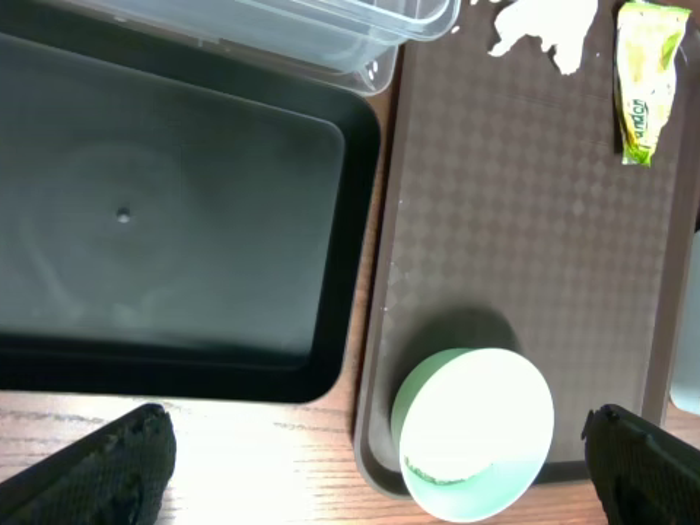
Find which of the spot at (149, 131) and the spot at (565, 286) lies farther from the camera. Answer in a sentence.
In this photo, of the spot at (149, 131) and the spot at (565, 286), the more distant one is the spot at (565, 286).
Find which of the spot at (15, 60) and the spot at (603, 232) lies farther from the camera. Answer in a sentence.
In this photo, of the spot at (15, 60) and the spot at (603, 232), the more distant one is the spot at (603, 232).
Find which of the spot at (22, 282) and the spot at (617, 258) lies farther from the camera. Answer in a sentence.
In this photo, of the spot at (22, 282) and the spot at (617, 258), the more distant one is the spot at (617, 258).
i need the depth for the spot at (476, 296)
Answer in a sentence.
From where the picture was taken, the spot at (476, 296) is about 14.0 inches away.
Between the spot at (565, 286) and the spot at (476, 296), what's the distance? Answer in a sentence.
Measured point to point, the spot at (565, 286) and the spot at (476, 296) are 3.4 inches apart.
